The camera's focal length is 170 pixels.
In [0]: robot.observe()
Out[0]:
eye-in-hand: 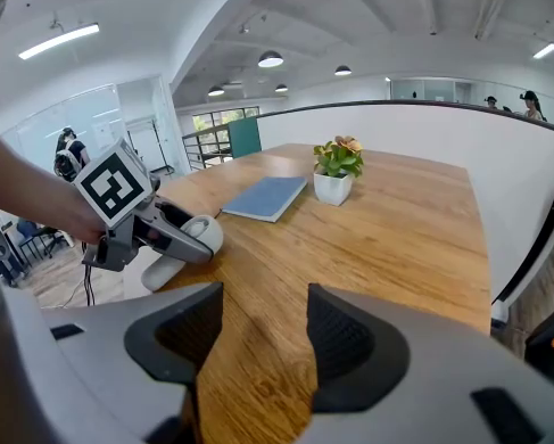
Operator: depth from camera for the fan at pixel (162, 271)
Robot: 21.0 centimeters
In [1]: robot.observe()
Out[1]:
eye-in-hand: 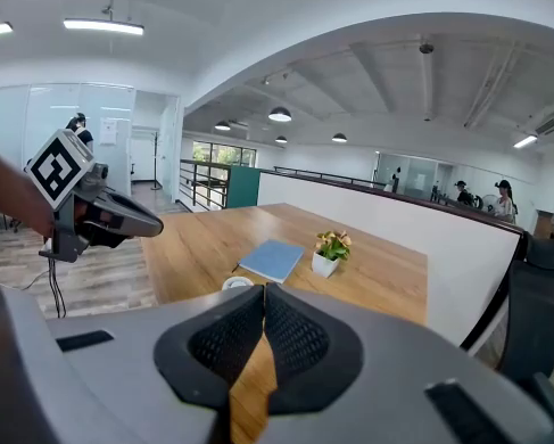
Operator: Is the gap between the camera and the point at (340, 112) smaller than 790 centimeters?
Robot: yep
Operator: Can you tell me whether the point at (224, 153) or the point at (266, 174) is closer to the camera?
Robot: the point at (266, 174)
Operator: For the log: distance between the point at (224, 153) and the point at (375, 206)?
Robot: 556.9 centimeters
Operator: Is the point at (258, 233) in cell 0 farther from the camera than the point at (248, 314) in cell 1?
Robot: yep
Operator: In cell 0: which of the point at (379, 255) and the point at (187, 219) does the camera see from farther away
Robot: the point at (187, 219)
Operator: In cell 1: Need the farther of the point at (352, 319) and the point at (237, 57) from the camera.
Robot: the point at (237, 57)
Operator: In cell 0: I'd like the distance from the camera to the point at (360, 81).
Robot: 414.8 centimeters
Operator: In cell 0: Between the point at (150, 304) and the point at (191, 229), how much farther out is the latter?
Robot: 18.5 centimeters
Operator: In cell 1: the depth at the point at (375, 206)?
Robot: 89.9 centimeters
